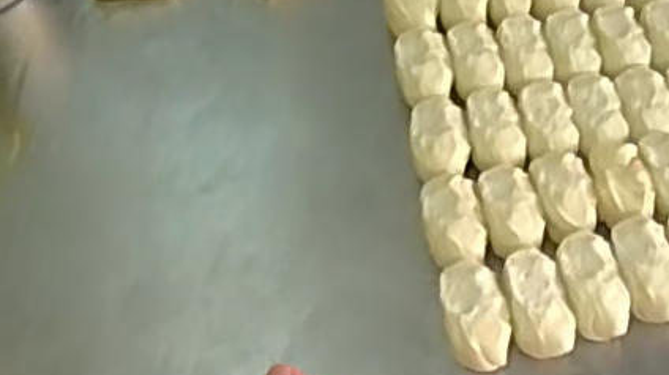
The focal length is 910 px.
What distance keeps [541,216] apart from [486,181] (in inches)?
1.91

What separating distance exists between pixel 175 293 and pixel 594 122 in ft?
1.09

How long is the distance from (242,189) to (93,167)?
128 mm

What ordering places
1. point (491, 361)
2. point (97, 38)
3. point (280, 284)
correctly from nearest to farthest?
point (491, 361)
point (280, 284)
point (97, 38)

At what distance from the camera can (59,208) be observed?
0.75 m

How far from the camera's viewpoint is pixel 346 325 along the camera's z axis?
642 millimetres

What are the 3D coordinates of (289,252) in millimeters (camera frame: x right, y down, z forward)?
(-31, 47, 685)

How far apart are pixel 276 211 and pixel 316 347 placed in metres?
0.12

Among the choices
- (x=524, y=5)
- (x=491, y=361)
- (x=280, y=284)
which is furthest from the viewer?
(x=524, y=5)

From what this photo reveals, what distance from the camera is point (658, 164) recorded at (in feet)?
2.10

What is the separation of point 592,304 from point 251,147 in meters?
0.30

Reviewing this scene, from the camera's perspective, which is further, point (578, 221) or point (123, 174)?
point (123, 174)

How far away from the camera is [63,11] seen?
2.892 feet

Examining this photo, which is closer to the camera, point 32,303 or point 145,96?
point 32,303

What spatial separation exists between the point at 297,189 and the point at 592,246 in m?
0.23

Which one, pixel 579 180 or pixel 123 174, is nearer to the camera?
pixel 579 180

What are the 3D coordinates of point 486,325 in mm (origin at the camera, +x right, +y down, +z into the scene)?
(98, 89, 588)

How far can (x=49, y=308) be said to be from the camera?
0.69 meters

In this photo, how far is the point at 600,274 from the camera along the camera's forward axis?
597 mm

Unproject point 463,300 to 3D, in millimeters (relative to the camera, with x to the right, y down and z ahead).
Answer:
(85, 74, 601)

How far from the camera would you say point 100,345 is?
26.23 inches

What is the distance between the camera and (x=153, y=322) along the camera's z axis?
2.205 feet

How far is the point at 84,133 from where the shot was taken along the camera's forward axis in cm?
79.6
